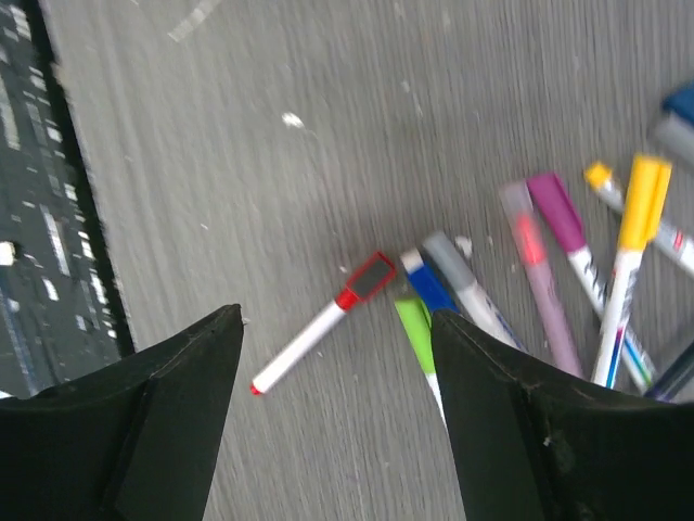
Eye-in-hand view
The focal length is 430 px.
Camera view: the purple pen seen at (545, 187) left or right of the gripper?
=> Right.
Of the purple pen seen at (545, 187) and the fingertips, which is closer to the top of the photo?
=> The purple pen seen at (545, 187).
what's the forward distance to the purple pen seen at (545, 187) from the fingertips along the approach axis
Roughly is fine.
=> About 7 cm.
